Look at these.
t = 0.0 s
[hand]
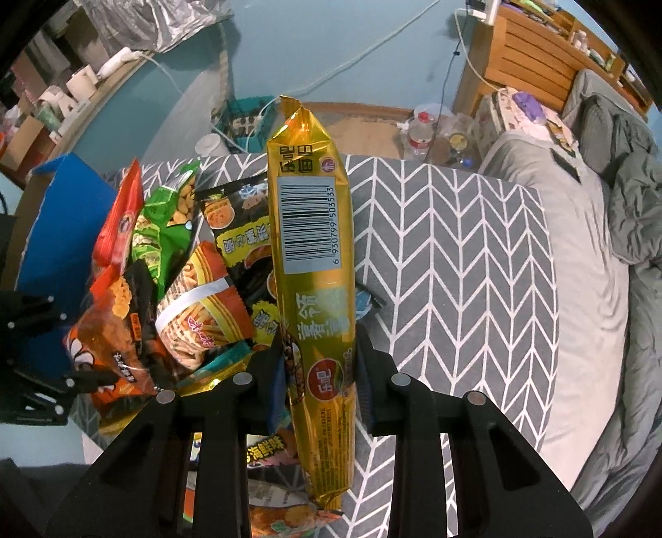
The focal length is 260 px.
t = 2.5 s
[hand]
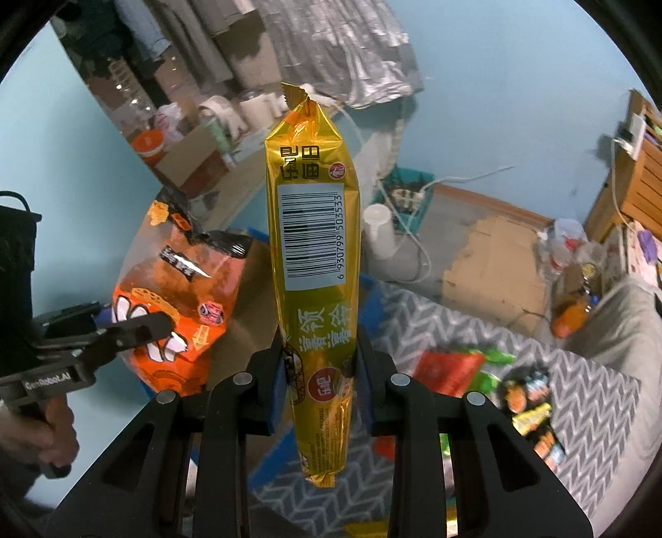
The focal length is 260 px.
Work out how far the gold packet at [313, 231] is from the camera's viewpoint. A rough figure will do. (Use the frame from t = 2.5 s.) 0.08 m
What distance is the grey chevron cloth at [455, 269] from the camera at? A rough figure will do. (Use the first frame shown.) 0.20 m
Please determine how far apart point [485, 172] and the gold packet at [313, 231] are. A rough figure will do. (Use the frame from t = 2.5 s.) 1.37 m
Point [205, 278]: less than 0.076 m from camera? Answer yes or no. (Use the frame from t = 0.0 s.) no
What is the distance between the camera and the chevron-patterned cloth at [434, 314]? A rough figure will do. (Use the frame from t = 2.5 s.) 0.34 m
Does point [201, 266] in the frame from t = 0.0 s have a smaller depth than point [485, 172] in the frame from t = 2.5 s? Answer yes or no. yes
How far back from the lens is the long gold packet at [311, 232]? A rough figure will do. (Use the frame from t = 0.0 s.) 0.08 m
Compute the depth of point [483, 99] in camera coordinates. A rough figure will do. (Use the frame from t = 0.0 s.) 0.70 m
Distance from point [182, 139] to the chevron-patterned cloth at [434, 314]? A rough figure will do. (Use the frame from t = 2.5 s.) 0.66 m
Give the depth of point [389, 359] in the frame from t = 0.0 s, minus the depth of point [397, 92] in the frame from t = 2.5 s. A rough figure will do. -0.61 m
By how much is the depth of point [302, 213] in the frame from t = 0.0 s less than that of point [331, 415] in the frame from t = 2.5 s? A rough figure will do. 0.02 m
